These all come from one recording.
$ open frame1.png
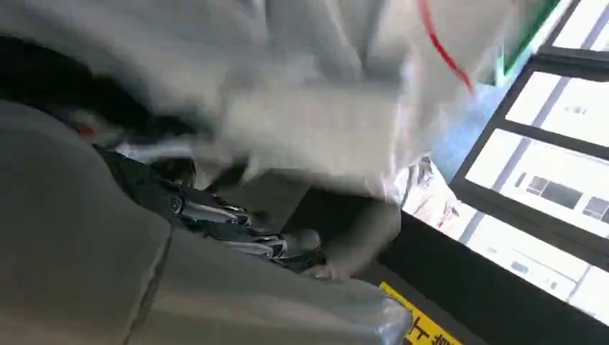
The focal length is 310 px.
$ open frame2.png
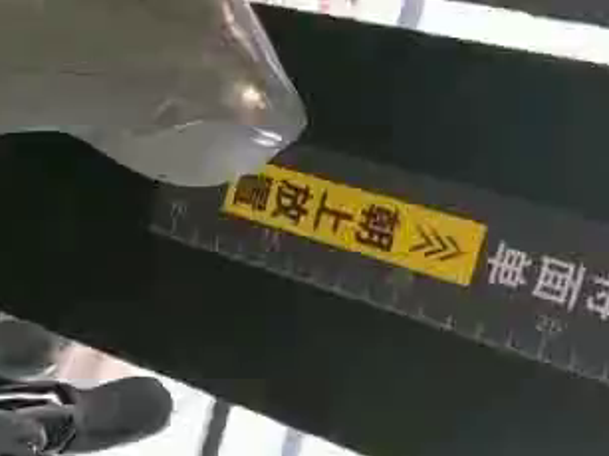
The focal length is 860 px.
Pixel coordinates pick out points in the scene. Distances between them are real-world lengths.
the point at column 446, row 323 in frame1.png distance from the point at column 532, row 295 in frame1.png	0.06 meters.
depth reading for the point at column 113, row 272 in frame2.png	0.37 meters.
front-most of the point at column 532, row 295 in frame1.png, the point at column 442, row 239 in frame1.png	The point at column 532, row 295 in frame1.png.
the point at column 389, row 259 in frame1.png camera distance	0.27 meters.
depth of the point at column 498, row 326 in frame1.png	0.20 meters.
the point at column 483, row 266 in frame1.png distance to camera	0.22 meters.
